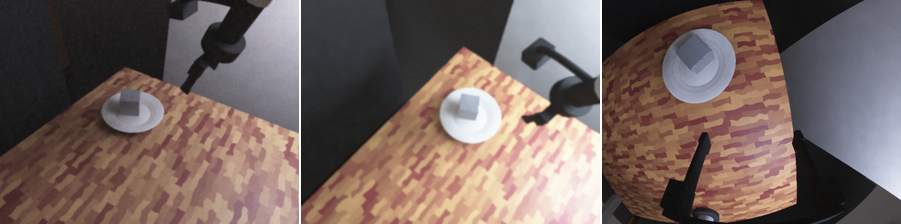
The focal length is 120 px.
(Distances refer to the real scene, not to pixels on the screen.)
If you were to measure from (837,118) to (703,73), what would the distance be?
23.05 inches

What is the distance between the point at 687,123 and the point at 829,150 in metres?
0.71

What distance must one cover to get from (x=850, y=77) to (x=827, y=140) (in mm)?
383

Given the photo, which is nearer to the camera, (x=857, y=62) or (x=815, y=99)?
(x=857, y=62)

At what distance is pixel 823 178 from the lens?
7.2cm

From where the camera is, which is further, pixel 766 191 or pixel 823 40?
pixel 823 40

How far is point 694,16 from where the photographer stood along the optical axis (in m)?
0.20

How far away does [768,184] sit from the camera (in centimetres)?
29.9

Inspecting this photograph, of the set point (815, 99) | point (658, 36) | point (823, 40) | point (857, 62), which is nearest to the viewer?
point (658, 36)

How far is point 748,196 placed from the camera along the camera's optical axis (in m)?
0.30

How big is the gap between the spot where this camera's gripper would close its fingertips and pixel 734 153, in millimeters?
154

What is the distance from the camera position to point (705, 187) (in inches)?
10.65

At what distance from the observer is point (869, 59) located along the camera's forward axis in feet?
0.79

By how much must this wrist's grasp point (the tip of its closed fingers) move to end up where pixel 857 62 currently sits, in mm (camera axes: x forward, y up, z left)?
(166, 213, -387)

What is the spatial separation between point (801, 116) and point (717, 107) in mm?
739

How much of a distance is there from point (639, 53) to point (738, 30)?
258 mm

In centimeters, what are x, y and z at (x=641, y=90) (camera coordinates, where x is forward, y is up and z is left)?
(20.7, 5.3, 26.6)

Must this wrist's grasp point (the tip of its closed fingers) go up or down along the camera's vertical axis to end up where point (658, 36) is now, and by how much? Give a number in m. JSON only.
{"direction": "up", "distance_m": 0.212}

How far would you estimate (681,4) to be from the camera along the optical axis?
0.41 meters

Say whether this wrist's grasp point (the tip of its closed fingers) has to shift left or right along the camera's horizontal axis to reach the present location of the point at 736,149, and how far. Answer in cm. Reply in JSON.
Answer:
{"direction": "left", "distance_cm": 3.5}

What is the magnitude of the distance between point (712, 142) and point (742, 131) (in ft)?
0.23

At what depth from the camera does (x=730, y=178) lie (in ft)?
0.91

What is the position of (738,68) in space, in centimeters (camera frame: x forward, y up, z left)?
(24.2, 9.0, 2.6)

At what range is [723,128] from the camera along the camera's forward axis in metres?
0.26

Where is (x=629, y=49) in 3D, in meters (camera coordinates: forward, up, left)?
(0.178, 0.168, 0.329)

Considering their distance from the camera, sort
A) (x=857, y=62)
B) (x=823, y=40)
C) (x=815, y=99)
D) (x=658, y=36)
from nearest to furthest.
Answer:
(x=658, y=36) < (x=857, y=62) < (x=823, y=40) < (x=815, y=99)

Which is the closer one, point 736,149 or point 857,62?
point 736,149
